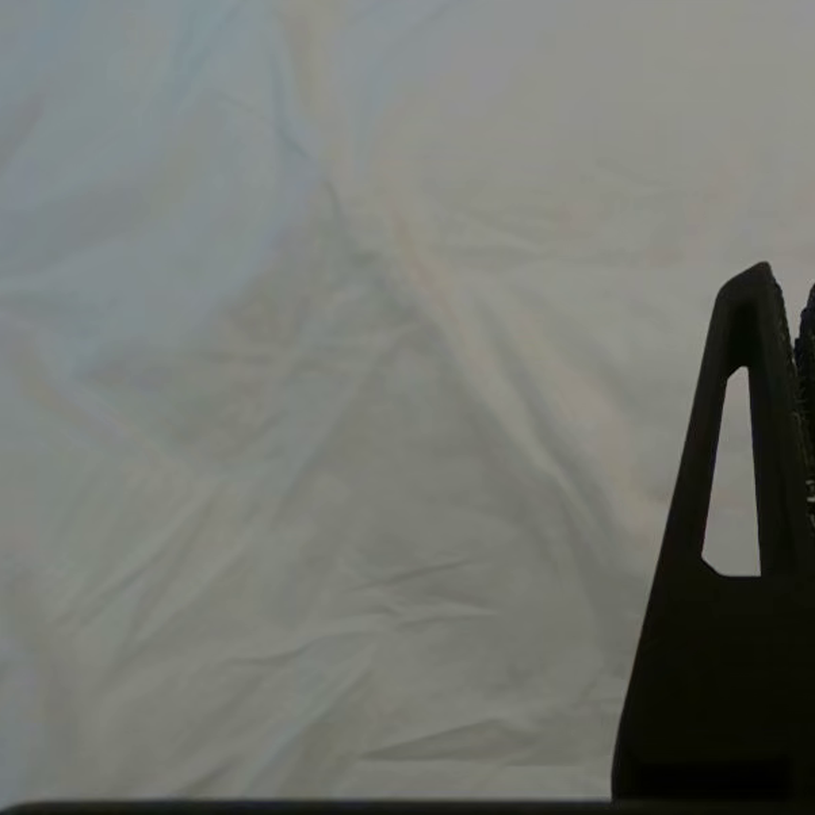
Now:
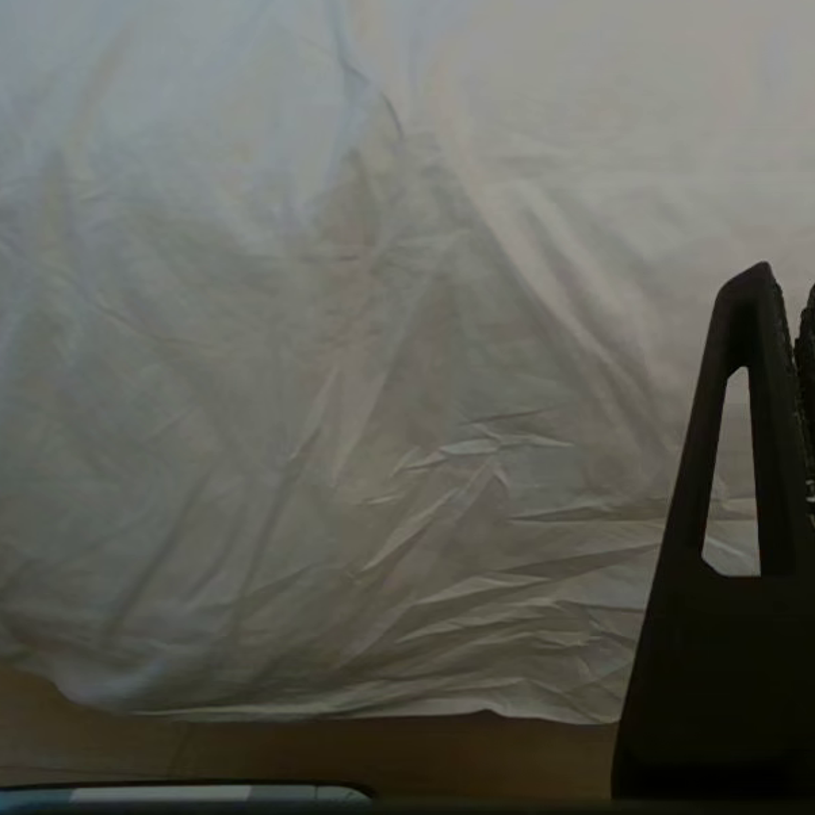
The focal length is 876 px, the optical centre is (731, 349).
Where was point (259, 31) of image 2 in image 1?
[182, 89]
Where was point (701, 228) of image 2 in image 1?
[686, 335]
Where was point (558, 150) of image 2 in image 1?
[519, 238]
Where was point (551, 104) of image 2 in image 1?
[513, 183]
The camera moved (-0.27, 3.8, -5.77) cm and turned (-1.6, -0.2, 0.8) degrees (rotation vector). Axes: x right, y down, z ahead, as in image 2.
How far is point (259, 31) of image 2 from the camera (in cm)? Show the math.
In image 1: (182, 89)
Lens distortion: small
Corrected for the turn = (182, 89) rotated by (1.6, 0.2, -0.8) degrees = (178, 71)
Shift in x = 178 - 259 = -81 px
Pixels from centre = 178 - 731 = -553 px
Depth = (focal length * move right - pixels from centre * move ahead) / shift = (876 * (-0.27) - (-553) * (-5.77)) / (-81) = (-236.52 - 3190.81) / (-81) = -3427.33 / (-81) = 42.3 cm
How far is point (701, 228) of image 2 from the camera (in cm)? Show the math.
In image 1: (686, 335)
Lens distortion: small
Corrected for the turn = (686, 335) rotated by (1.6, 0.2, -0.8) degrees = (689, 311)
Shift in y = 311 - 228 = 83 px
Pixels from centre = 311 - 349 = -38 px
Depth = (focal length * move down - pixels from centre * move ahead) / shift = (876 * 3.8 - (-38) * (-5.77)) / 83 = (3328.8 - 219.26) / 83 = 3109.54 / 83 = 37.5 cm
